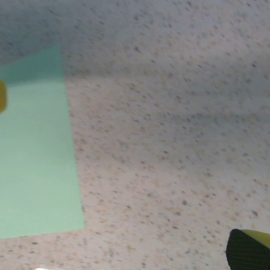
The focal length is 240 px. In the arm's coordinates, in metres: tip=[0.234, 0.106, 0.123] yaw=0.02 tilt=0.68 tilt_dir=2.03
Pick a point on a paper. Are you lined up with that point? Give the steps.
Paper: at (13, 168)
Spot straight below the gripper: (155, 211)
Gap right in the picture ≈ -0.147 m
Gap up in the picture ≈ 0.042 m
Picture right, in the arm's axes = (cos(yaw), sin(yaw)) = (cos(0.02), sin(0.02)) = (1.000, 0.020)
Picture up, in the arm's axes = (-sin(yaw), cos(yaw)) = (-0.020, 1.000)
Move = gap right · picture right + gap up · picture up = -0.147 · (1.000, 0.020) + 0.042 · (-0.020, 1.000) = (-0.148, 0.039) m
New position = tip + move = (0.234, 0.106) + (-0.148, 0.039) = (0.086, 0.145) m
Length of the move = √((-0.148)² + 0.039²) = 0.153 m
Lined up (within 0.02 m)? 0.153 ≥ 0.02, so no
